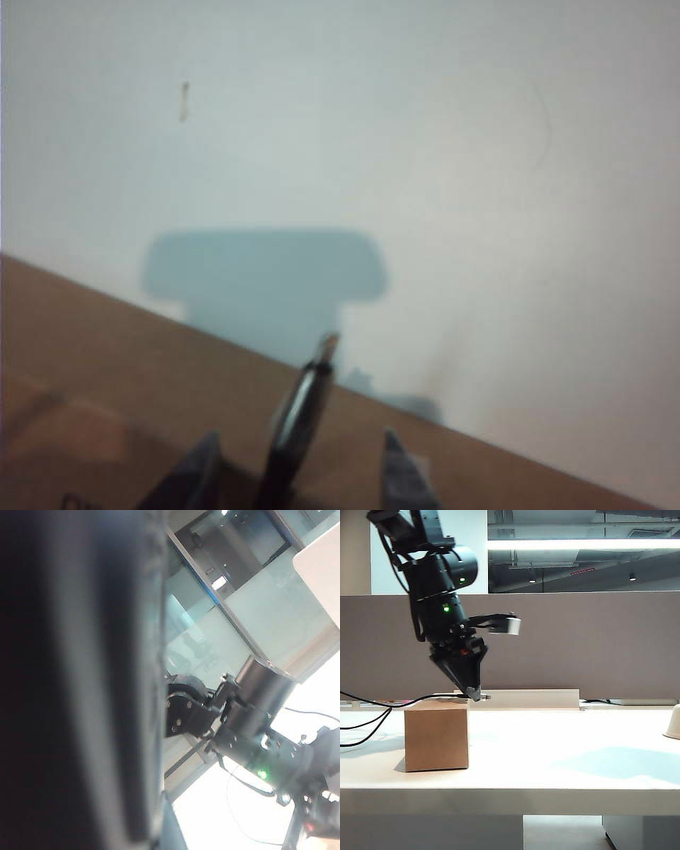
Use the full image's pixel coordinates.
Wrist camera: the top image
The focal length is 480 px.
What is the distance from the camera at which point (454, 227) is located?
16.3cm

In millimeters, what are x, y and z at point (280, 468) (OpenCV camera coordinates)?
(-14, 45, 103)

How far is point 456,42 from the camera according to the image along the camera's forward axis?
0.162 meters

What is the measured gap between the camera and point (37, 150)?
179 millimetres

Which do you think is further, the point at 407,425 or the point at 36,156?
the point at 36,156

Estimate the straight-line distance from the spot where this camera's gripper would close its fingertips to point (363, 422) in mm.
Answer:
57

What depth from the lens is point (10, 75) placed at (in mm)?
179

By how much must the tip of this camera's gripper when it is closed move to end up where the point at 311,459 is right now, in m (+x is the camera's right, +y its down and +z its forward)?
(0.000, 0.012, 0.025)

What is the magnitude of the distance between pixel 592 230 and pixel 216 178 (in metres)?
0.129

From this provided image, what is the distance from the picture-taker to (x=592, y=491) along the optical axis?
15.5 centimetres

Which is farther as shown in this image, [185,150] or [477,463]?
[185,150]

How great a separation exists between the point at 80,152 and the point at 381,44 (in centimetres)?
11.5

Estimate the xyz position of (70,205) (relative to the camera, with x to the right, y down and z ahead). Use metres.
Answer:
(-0.102, -0.019, 0.178)

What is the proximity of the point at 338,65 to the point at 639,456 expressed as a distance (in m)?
0.164

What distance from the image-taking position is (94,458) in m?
0.110

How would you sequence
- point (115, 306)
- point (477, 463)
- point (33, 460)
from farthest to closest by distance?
point (115, 306) > point (477, 463) > point (33, 460)

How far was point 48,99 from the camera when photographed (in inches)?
7.01

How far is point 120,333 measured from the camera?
15.0cm

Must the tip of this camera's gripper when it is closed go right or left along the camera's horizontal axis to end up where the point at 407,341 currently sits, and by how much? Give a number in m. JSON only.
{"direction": "right", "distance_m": 0.029}

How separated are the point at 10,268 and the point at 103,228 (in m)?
0.033

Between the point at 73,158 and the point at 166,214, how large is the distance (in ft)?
0.135

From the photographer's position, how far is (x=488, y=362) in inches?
6.40

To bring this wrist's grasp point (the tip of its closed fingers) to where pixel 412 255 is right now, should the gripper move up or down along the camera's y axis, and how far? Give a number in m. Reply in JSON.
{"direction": "up", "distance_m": 0.038}

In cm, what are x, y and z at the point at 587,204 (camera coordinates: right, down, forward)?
(7.8, -1.7, 15.8)

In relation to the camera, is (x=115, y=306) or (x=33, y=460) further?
(x=115, y=306)

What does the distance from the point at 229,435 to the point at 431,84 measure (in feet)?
0.409

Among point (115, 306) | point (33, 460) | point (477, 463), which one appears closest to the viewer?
point (33, 460)
